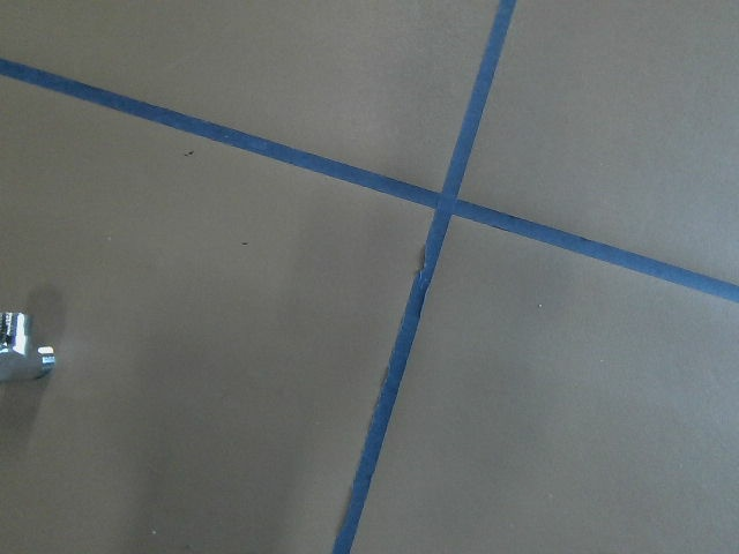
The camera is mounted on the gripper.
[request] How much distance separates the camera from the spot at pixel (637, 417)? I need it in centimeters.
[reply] 32.2 cm
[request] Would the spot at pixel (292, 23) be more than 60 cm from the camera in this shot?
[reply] nope
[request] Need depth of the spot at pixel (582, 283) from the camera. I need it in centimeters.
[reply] 32.8 cm
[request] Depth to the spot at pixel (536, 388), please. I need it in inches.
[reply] 12.7 in
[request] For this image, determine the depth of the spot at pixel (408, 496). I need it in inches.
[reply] 12.3 in
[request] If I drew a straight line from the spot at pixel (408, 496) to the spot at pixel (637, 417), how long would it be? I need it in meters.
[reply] 0.147 m
